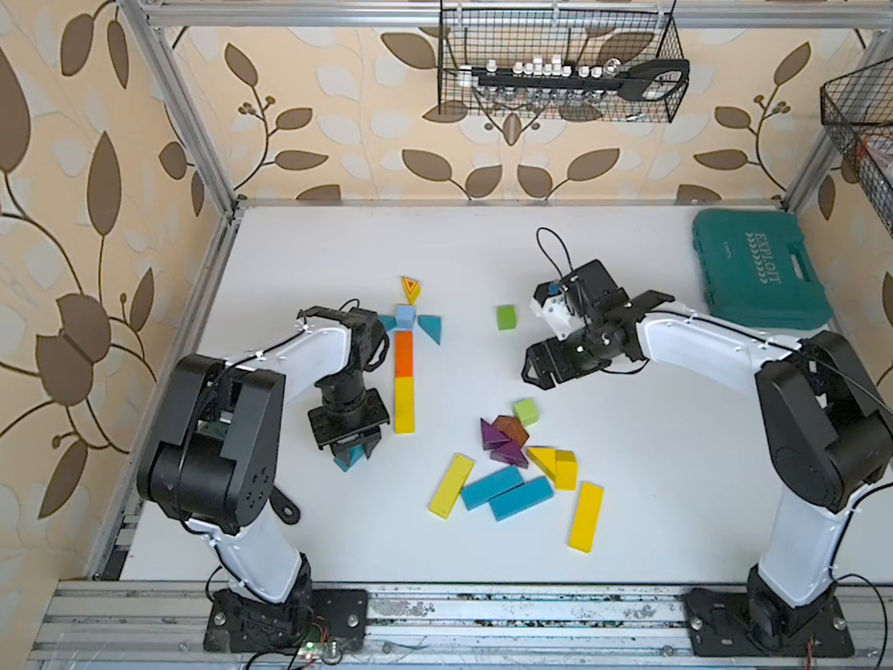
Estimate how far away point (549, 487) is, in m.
0.861
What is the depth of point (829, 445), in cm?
49.3
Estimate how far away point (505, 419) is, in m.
0.923
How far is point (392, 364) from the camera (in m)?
0.990
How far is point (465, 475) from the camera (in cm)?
87.1
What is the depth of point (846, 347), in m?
0.525
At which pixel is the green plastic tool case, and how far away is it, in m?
(758, 269), 1.056 m
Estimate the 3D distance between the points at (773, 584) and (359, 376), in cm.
52.9
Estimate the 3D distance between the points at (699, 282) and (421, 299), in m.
0.515
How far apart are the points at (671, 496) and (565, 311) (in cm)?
30.8
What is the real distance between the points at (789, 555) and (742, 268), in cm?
57.1
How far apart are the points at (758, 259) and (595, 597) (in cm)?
63.6
